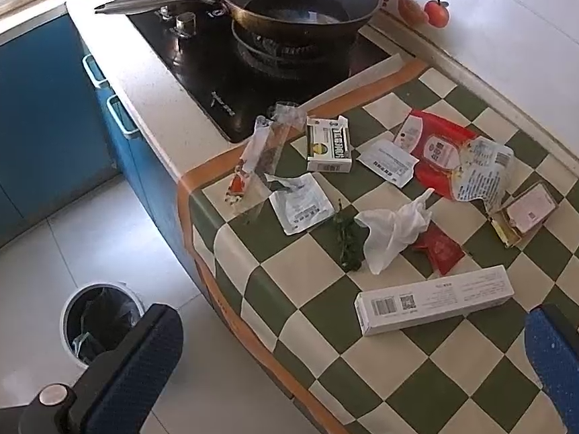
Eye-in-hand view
1. Nudging the crumpled white tissue at 394,230 so it sits further from the image's vertical centre line means moving it which way, right or left?
right
2. If the camera turned away from the long white box at 434,300 by mistake, from which edge of the view would the long white box at 434,300 leave, left or right?
right
3. Which side of centre would the crumpled white tissue at 394,230 appear on in a copy of this photo wrongly mirrored left-to-right once, left or right?
left
